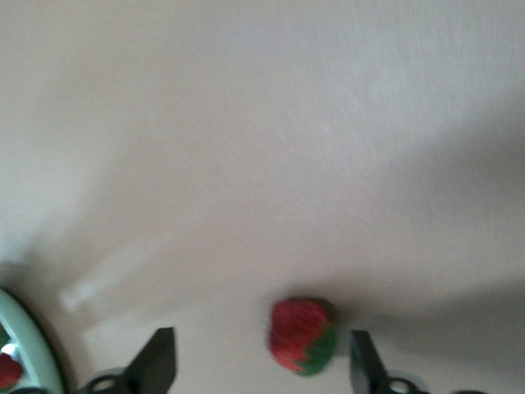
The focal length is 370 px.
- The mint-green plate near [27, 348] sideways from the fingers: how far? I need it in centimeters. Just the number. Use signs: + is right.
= -21
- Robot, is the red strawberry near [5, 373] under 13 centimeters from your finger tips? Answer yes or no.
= no
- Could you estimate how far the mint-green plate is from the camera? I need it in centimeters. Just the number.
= 31
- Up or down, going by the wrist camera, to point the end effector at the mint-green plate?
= down
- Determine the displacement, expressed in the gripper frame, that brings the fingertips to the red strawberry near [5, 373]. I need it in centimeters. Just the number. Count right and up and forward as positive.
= (-24, -10, 15)
